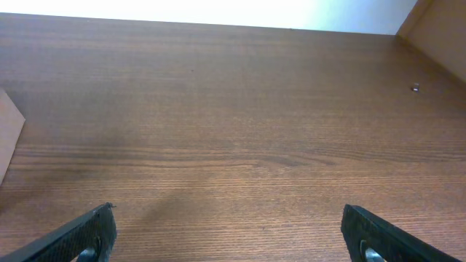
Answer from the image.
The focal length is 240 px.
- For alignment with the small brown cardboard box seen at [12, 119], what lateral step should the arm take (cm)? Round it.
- Left by 25 centimeters
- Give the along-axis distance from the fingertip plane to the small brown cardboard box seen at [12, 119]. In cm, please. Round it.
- 18 centimeters
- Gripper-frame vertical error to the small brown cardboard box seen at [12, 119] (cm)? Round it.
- Down by 3 centimeters
